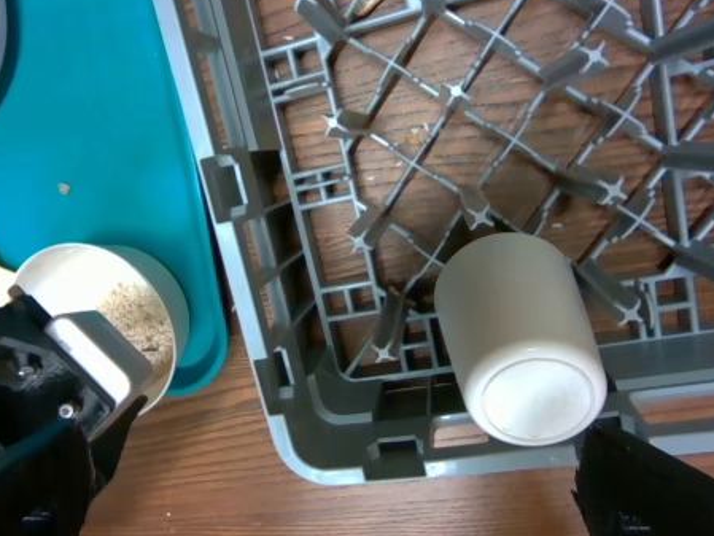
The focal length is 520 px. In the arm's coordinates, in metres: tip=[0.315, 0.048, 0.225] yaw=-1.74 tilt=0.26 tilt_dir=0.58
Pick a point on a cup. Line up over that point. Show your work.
Cup: at (519, 334)
Spot straight below the gripper: (400, 234)
Gap right in the picture ≈ 0.053 m
Gap up in the picture ≈ -0.020 m
Picture right, in the arm's axes = (cos(yaw), sin(yaw)) = (cos(-1.74), sin(-1.74)) = (-0.168, -0.986)
Picture up, in the arm's axes = (-sin(yaw), cos(yaw)) = (0.986, -0.168)
Move = gap right × picture right + gap up × picture up = 0.053 × (-0.168, -0.986) + (-0.020) × (0.986, -0.168) = (-0.029, -0.049) m
New position = tip + move = (0.315, 0.048) + (-0.029, -0.049) = (0.286, -0.001) m
Distance to move = √((-0.029)² + (-0.049)²) = 0.057 m
Lined up already (within 0.02 m)? 0.057 ≥ 0.02, so no
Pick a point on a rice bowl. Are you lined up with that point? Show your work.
Rice bowl: at (123, 301)
Spot straight below the gripper: (400, 234)
Gap right in the picture ≈ -0.185 m
Gap up in the picture ≈ -0.055 m
Picture right, in the arm's axes = (cos(yaw), sin(yaw)) = (cos(-1.74), sin(-1.74)) = (-0.168, -0.986)
Picture up, in the arm's axes = (-sin(yaw), cos(yaw)) = (0.986, -0.168)
Move = gap right × picture right + gap up × picture up = -0.185 × (-0.168, -0.986) + (-0.055) × (0.986, -0.168) = (-0.023, 0.192) m
New position = tip + move = (0.315, 0.048) + (-0.023, 0.192) = (0.292, 0.240) m
Distance to move = √((-0.023)² + 0.192²) = 0.193 m
Lined up (within 0.02 m)? 0.193 ≥ 0.02, so no
